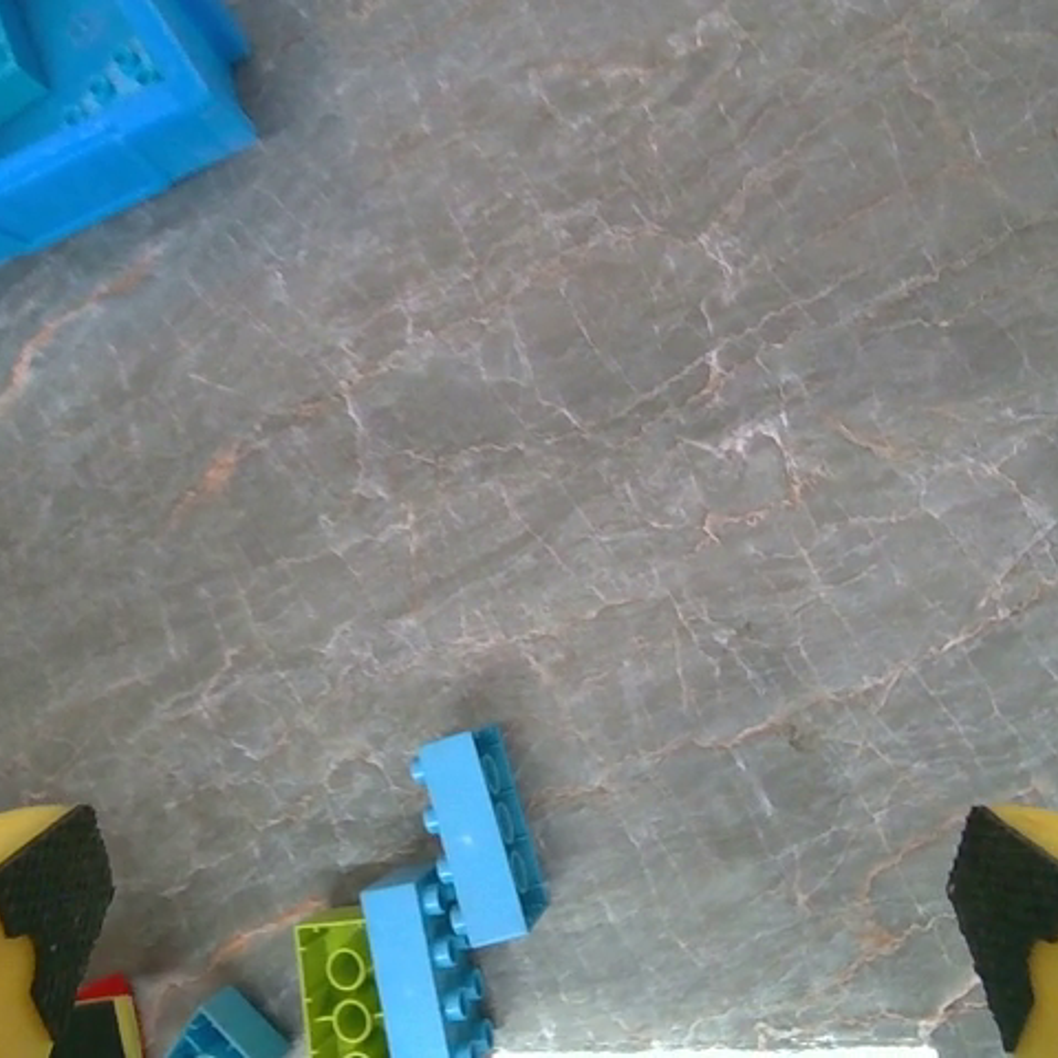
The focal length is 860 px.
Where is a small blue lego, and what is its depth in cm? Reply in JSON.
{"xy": [230, 1026], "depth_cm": 29.0}
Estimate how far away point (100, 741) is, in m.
0.340
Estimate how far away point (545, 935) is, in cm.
28.8
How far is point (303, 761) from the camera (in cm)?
31.8
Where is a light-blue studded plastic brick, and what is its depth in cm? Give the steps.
Pixel: (488, 860)
Opposite edges: (450, 736), (509, 937)
Size in pixels = √((509 - 450)² + (937 - 736)²) = 209 px
Actual size ≈ 6.3 cm
Distance from the camera = focal length × actual size / size in pixels = 860 × 6.3 / 209 = 25.9 cm
